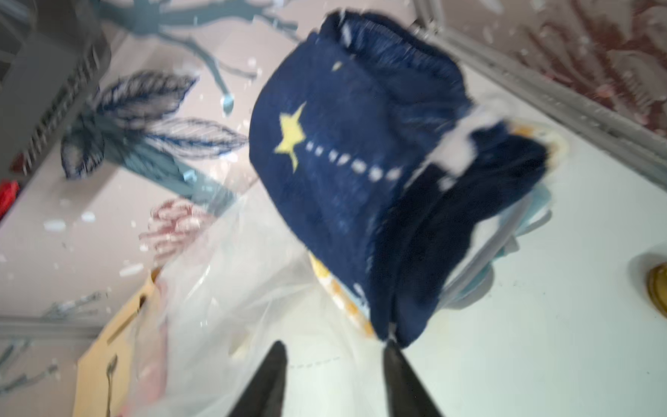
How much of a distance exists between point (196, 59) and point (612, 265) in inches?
24.76

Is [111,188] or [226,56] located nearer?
[226,56]

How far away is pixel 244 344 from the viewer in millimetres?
436

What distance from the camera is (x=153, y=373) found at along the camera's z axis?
21.58 inches

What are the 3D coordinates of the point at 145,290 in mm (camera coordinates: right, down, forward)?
(-506, 205, 671)

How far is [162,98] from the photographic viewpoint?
46.9 centimetres

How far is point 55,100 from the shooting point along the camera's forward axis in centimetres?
28.3

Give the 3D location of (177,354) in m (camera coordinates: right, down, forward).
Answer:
(-0.331, 0.287, 0.530)

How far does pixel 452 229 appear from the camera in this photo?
13.5 cm

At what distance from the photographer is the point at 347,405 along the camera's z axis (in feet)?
1.066

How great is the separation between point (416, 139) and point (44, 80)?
37.6 cm

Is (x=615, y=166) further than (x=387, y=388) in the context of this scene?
Yes

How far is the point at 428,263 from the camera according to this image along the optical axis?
0.462 ft

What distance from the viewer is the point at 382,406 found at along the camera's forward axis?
0.998 feet

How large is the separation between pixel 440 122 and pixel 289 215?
0.166 meters

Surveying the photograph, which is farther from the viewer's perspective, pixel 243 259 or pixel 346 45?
pixel 243 259

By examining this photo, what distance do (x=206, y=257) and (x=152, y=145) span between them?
0.825 ft

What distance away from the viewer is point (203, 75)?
18.51 inches

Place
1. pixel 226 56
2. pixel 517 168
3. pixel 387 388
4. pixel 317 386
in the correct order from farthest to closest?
1. pixel 226 56
2. pixel 317 386
3. pixel 517 168
4. pixel 387 388

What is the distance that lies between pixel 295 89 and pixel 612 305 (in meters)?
0.381

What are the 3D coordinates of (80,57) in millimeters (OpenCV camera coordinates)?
(-269, -149, 263)

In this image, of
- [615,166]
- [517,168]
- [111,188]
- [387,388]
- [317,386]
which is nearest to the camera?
[387,388]

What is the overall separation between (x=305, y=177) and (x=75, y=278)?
30.67 inches
